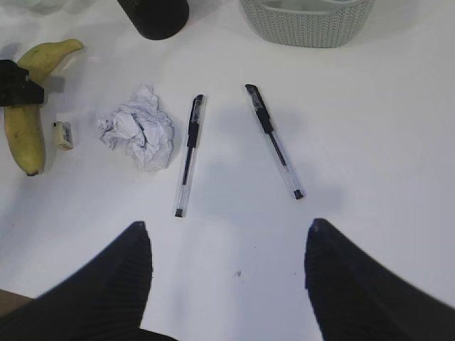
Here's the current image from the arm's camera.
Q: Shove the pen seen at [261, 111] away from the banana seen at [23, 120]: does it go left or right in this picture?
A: right
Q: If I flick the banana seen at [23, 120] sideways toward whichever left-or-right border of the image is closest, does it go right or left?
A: left
